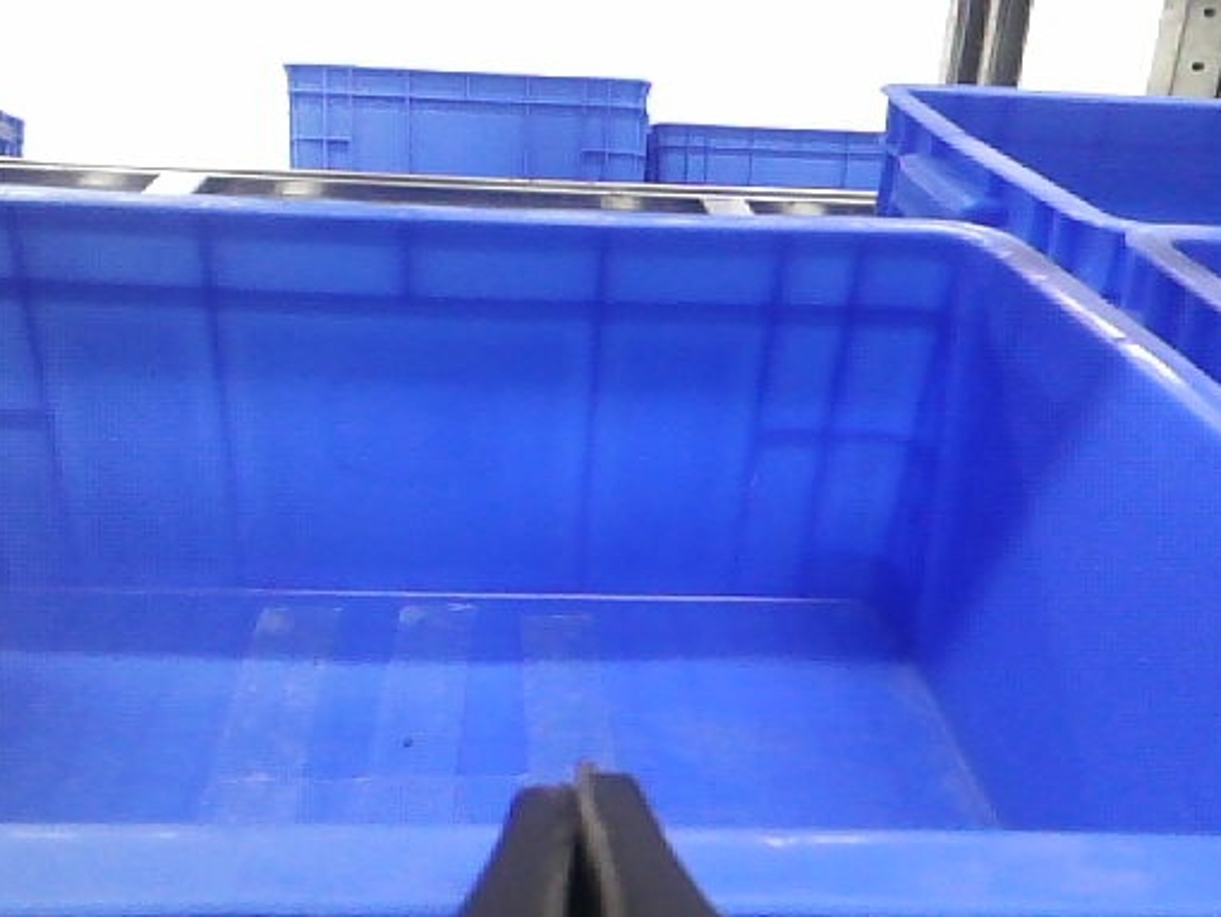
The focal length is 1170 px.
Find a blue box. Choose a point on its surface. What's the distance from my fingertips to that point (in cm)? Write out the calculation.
Where the fingertips would meet: pixel (579, 868), depth ≈ 11.7 cm
Blue box: pixel (357, 118), depth ≈ 115.2 cm
Ahead = object depth - fingertip depth = 115.2 - 11.7 = 103.5 cm
Right of the fingertips ≈ -21.0 cm
Down from the fingertips ≈ -45.3 cm
Distance = sqrt(ahead^2 + right^2 + down^2) = sqrt(103.5^2 + (-21.0)^2 + (-45.3)^2) = 114.9 cm
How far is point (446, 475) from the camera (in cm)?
44.2
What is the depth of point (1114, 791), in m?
0.307
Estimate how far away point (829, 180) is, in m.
1.366
